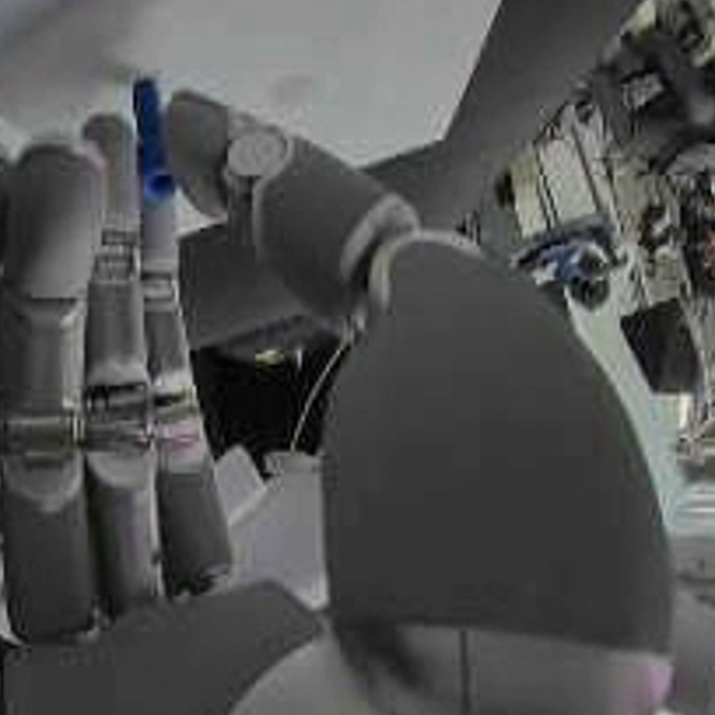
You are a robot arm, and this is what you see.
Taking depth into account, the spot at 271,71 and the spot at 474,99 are 12 cm apart.
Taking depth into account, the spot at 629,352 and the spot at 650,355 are 21 cm apart.
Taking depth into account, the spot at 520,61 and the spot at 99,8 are 18 cm apart.
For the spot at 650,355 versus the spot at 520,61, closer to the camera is the spot at 520,61.
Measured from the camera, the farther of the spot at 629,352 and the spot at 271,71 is the spot at 629,352.
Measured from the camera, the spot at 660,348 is 286 cm away.
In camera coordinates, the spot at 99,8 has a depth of 9 cm.
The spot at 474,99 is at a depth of 22 cm.
